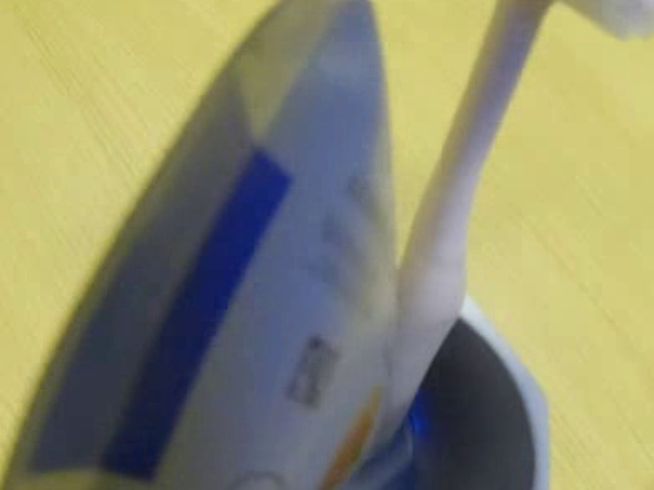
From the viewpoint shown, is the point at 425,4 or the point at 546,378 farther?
the point at 425,4

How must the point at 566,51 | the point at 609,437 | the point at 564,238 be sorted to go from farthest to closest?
the point at 566,51
the point at 564,238
the point at 609,437

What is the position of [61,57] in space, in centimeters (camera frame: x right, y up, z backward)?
(-16.3, 14.4, -29.2)

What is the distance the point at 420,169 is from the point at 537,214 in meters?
0.067

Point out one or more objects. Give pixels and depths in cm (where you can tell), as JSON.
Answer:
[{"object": "white cup", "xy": [534, 452], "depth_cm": 9.2}, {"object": "white toothbrush", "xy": [469, 131]}, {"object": "toothpaste tube", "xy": [233, 315]}]

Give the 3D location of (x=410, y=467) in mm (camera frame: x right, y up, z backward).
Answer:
(24, -70, -137)

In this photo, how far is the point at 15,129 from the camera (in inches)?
10.51

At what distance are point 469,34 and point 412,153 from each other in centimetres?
12.6

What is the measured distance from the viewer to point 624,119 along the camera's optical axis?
1.007ft

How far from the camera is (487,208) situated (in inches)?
10.44

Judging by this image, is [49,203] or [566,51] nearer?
[49,203]

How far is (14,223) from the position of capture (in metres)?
0.242

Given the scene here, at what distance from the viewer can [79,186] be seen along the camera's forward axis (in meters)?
0.253

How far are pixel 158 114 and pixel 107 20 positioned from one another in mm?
111

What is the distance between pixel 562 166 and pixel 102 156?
24.8cm

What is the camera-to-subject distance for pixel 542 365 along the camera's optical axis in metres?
0.232

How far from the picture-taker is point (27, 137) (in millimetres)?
265

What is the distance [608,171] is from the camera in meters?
0.287
